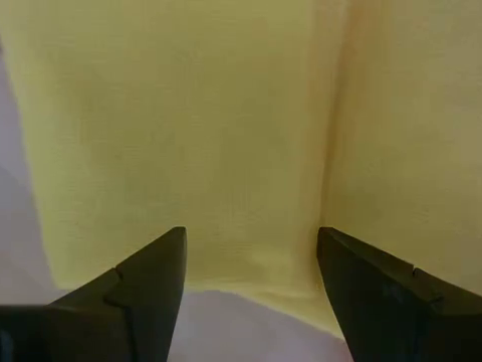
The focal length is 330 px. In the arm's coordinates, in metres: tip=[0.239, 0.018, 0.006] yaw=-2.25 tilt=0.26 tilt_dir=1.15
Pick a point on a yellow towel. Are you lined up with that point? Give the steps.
Yellow towel: at (240, 201)
Spot straight below the gripper: (260, 214)
Gap right in the picture: about -0.007 m
Gap up in the picture: about 0.004 m
Picture right, in the arm's axes = (cos(yaw), sin(yaw)) = (cos(-2.25), sin(-2.25)) = (-0.628, -0.778)
Picture up, in the arm's axes = (-sin(yaw), cos(yaw)) = (0.778, -0.628)
Move = gap right * picture right + gap up * picture up = -0.007 * (-0.628, -0.778) + 0.004 * (0.778, -0.628) = (0.008, 0.003) m
Target = tip + move = (0.239, 0.018) + (0.008, 0.003) = (0.247, 0.021) m
Length of the move = sqrt(0.008^2 + 0.003^2) = 0.009 m
Lined up (within 0.02 m)? 0.009 < 0.02, so yes
